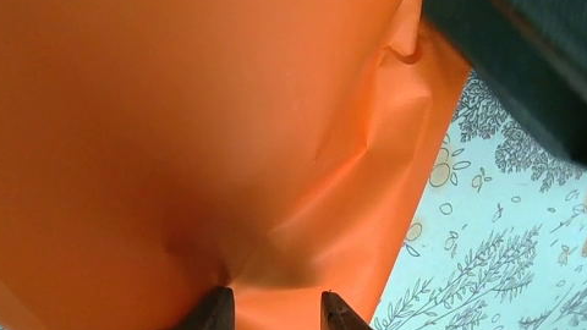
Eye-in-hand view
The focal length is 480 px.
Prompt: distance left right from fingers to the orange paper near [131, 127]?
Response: Left 3.5 centimeters

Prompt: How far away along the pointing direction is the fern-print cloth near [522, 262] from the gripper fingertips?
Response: About 7.0 centimeters

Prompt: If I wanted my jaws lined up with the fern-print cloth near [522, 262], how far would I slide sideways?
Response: Right 12.9 centimeters

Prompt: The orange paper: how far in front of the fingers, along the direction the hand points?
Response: About 1.1 centimeters

